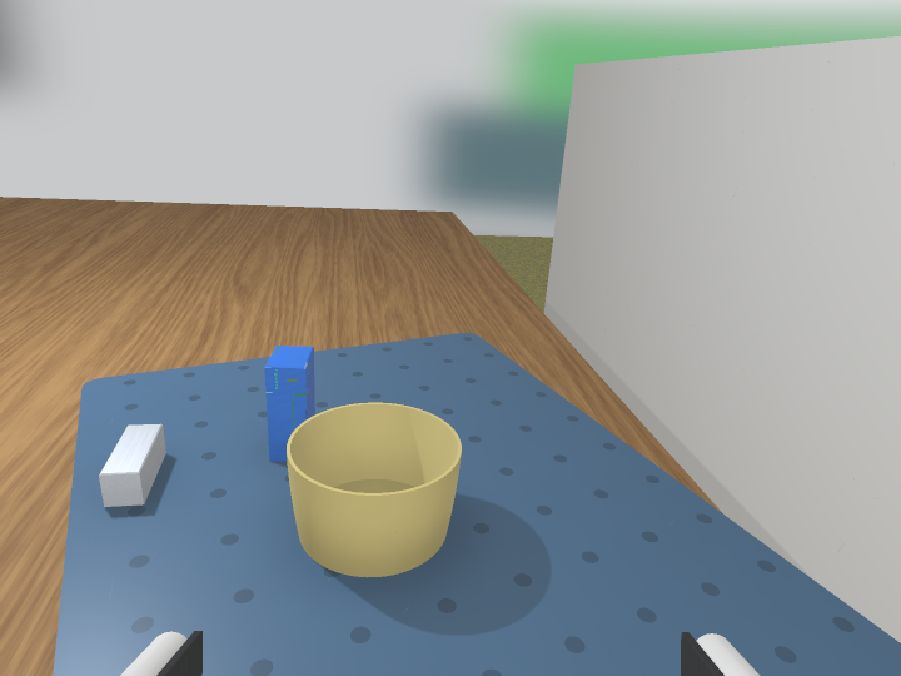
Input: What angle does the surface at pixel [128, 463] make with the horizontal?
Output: about 0°
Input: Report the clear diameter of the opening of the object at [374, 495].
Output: about 10 centimetres
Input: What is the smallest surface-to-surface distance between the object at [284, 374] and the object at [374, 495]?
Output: about 3 centimetres
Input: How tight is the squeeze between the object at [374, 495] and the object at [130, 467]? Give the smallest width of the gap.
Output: about 10 centimetres
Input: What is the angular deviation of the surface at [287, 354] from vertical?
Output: about 90°
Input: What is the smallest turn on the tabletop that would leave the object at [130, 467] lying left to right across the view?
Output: about 79°
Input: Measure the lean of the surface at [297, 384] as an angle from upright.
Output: about 0°
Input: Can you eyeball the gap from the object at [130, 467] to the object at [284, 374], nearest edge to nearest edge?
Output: about 8 centimetres
